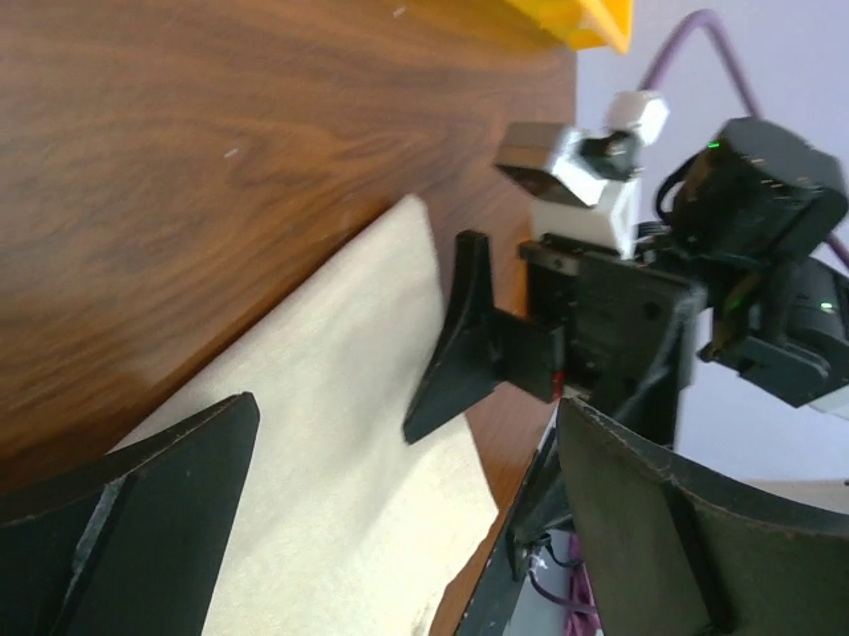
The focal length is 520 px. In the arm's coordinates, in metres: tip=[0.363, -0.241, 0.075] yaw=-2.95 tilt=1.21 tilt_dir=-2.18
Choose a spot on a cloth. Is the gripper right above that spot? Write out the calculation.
Cloth: pixel (358, 522)
Going straight down, the gripper lands at: (245, 382)
Error right in the picture ≈ 0.070 m
Error up in the picture ≈ -0.086 m
Picture right, in the arm's axes = (cos(yaw), sin(yaw)) = (cos(-2.95), sin(-2.95)) = (-0.982, -0.190)
Picture up, in the arm's axes = (-sin(yaw), cos(yaw)) = (0.190, -0.982)
Move = error right × picture right + error up × picture up = 0.070 × (-0.982, -0.190) + (-0.086) × (0.190, -0.982) = (-0.085, 0.071) m
Target = tip + move = (0.363, -0.241) + (-0.085, 0.071) = (0.278, -0.170) m
Length of the move = √((-0.085)² + 0.071²) = 0.111 m
Lined up (within 0.02 m)? 0.111 ≥ 0.02, so no
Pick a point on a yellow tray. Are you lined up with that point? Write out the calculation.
Yellow tray: pixel (581, 23)
Going straight down, the gripper lands at: (245, 382)
Error right in the picture ≈ 0.364 m
Error up in the picture ≈ 0.248 m
Picture right, in the arm's axes = (cos(yaw), sin(yaw)) = (cos(-2.95), sin(-2.95)) = (-0.982, -0.190)
Picture up, in the arm's axes = (-sin(yaw), cos(yaw)) = (0.190, -0.982)
Move = error right × picture right + error up × picture up = 0.364 × (-0.982, -0.190) + 0.248 × (0.190, -0.982) = (-0.310, -0.313) m
Target = tip + move = (0.363, -0.241) + (-0.310, -0.313) = (0.053, -0.554) m
Length of the move = √((-0.310)² + (-0.313)²) = 0.441 m
Lined up (within 0.02 m)? 0.441 ≥ 0.02, so no
